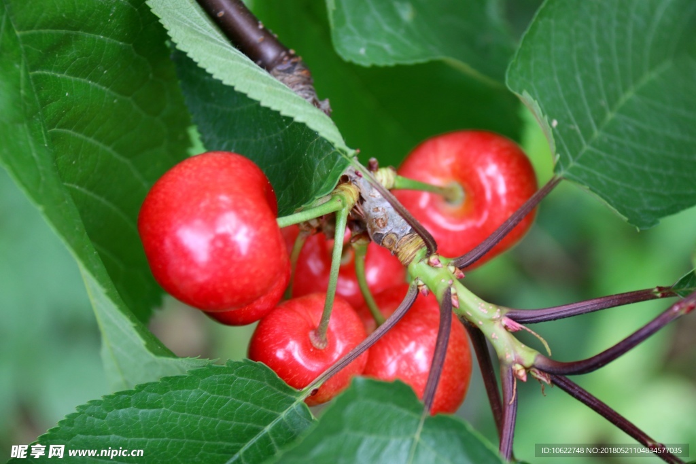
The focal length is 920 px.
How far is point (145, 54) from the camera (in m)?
0.14
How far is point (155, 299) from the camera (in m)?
0.16
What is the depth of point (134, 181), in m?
0.15
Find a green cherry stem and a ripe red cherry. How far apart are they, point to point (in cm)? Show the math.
Green cherry stem: at (332, 278), depth ≈ 13.0 cm
Ripe red cherry: at (214, 234), depth ≈ 11.7 cm
Offset in the image plane ≈ 1.6 cm
Depth offset = 13.0 - 11.7 = 1.3 cm
Distance = √(offset in the image plane² + depth offset²) = √(1.6² + 1.3²) = 2.1 cm
